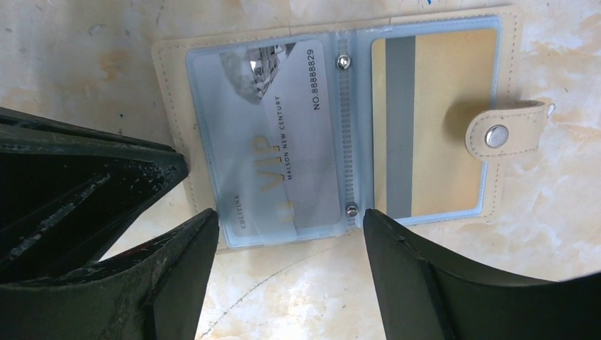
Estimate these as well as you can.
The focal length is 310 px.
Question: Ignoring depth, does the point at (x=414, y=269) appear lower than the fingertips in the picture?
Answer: Yes

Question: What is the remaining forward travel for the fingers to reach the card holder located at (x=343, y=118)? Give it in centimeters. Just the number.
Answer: 3.2

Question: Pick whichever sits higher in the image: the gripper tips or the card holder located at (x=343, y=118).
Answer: The card holder located at (x=343, y=118)

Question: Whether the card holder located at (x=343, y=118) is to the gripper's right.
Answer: Yes

